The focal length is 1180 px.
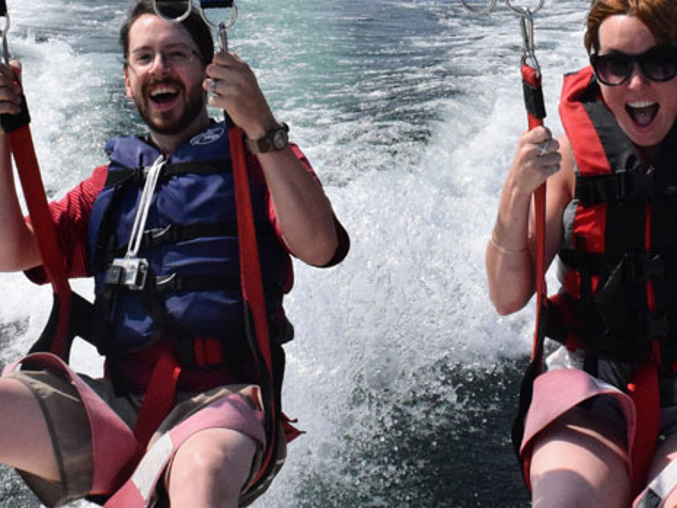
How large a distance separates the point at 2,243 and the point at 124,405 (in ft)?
1.58

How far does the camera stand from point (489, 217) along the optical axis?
21.2ft

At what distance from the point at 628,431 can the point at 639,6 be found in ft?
3.06

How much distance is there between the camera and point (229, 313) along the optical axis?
9.32ft

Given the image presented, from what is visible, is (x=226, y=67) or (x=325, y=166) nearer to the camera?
(x=226, y=67)

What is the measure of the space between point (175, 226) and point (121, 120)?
5017 millimetres

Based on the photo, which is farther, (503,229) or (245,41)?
(245,41)

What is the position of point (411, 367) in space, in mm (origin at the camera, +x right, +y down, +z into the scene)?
(301, 463, 4882)

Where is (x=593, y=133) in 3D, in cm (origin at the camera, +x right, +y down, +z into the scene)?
(62, -29, 282)

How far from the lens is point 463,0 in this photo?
2.54 metres

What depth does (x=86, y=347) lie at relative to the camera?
517cm

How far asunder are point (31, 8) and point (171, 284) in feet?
29.4

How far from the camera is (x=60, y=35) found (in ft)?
32.9

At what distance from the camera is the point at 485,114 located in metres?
7.78

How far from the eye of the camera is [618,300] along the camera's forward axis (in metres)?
2.72

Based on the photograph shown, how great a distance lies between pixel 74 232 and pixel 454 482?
173 cm

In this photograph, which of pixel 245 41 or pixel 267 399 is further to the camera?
pixel 245 41

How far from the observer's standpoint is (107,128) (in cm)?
762

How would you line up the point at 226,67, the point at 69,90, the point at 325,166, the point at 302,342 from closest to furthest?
the point at 226,67 → the point at 302,342 → the point at 325,166 → the point at 69,90

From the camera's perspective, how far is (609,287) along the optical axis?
8.90 ft

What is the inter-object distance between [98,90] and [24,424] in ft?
19.7

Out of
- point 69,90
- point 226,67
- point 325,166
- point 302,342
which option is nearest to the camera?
point 226,67

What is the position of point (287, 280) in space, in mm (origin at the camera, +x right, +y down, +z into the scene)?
(-122, 62, 2887)
